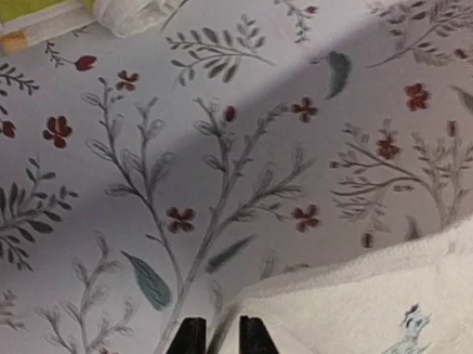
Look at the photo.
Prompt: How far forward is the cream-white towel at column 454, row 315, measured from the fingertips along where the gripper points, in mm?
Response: Approx. 48 millimeters.

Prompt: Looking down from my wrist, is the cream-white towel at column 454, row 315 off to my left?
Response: No

